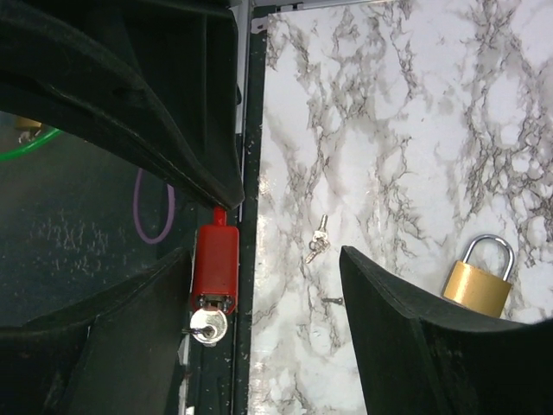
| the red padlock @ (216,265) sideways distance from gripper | 1.9 centimetres left |
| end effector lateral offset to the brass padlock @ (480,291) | 25.1 centimetres right |
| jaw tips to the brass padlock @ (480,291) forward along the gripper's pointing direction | 10.3 centimetres |
